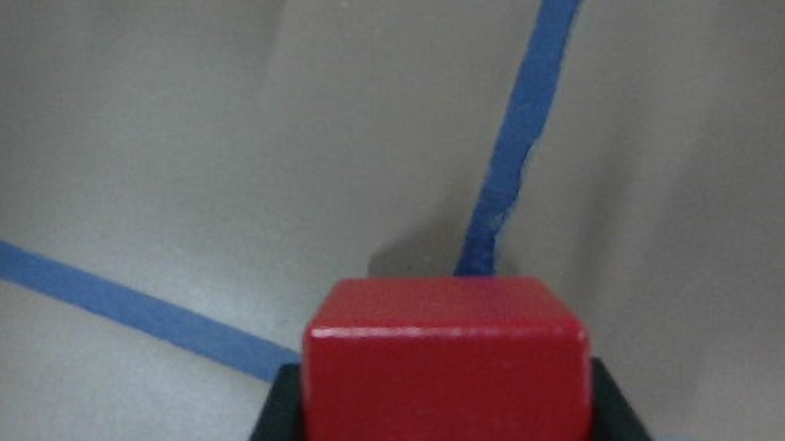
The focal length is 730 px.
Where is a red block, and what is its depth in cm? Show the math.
Pixel: (448, 383)
Opposite edges: (305, 395), (590, 395)
Span in pixels = 590 - 305 = 285 px
Actual span ≈ 5.0 cm
Distance = focal length × actual span / span in pixels = 730 × 5.0 / 285 = 12.8 cm
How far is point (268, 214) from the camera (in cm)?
18.9
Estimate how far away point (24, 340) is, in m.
0.200
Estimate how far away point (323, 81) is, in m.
0.187
